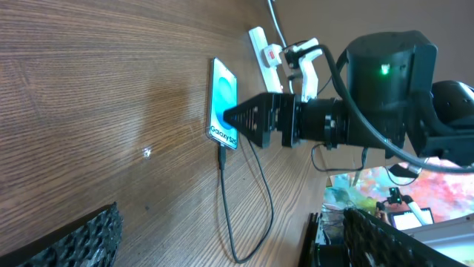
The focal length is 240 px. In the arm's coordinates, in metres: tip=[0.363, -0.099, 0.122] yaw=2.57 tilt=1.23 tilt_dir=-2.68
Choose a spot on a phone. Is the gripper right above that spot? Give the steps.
Phone: at (221, 132)
Where the gripper would land: (67, 234)
Gap right in the picture ≈ 0.165 m
Gap up in the picture ≈ 0.155 m
Picture right, in the arm's axes = (cos(yaw), sin(yaw)) = (cos(2.57), sin(2.57)) = (-0.841, 0.541)
Picture up, in the arm's axes = (-sin(yaw), cos(yaw)) = (-0.541, -0.841)
Move = gap right × picture right + gap up × picture up = 0.165 × (-0.841, 0.541) + 0.155 × (-0.541, -0.841) = (-0.223, -0.041) m
Target = tip + move = (0.363, -0.099) + (-0.223, -0.041) = (0.140, -0.140) m
Length of the move = √((-0.223)² + (-0.041)²) = 0.227 m
Lined up (within 0.02 m)? 0.227 ≥ 0.02, so no
